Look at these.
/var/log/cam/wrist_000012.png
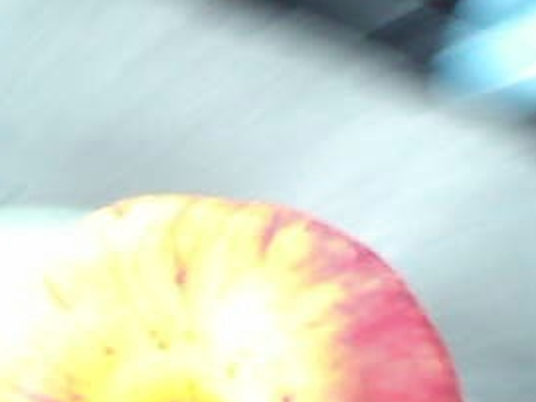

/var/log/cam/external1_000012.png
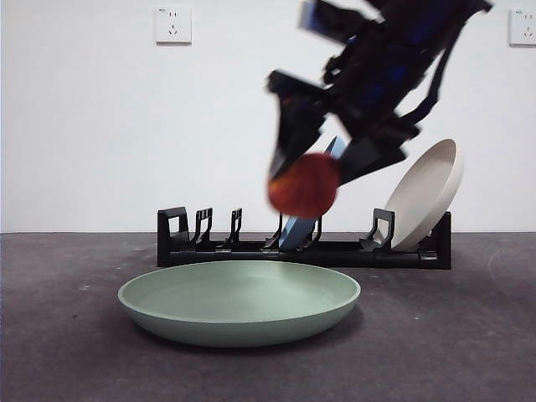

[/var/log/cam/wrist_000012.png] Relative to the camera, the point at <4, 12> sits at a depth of 0.329 m.
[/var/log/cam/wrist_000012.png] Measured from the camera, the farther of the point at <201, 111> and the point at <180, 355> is the point at <201, 111>.
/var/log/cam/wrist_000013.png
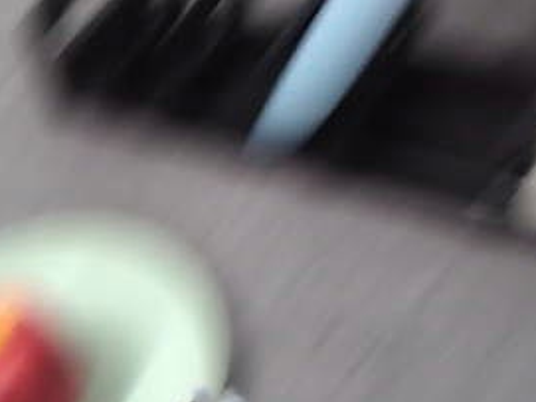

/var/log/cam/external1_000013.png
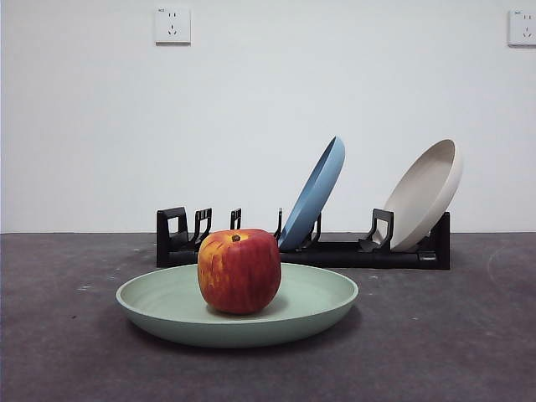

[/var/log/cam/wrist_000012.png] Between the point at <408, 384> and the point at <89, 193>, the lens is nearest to the point at <408, 384>.
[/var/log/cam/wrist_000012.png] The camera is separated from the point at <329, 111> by 0.297 m.
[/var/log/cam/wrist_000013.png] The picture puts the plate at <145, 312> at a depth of 0.481 m.
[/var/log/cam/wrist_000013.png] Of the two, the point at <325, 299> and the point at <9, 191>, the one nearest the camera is the point at <325, 299>.
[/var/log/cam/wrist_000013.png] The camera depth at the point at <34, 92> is 0.642 m.
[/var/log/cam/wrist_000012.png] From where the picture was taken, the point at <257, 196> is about 0.283 m away.
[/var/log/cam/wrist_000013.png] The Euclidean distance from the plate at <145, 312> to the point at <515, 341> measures 0.193 m.
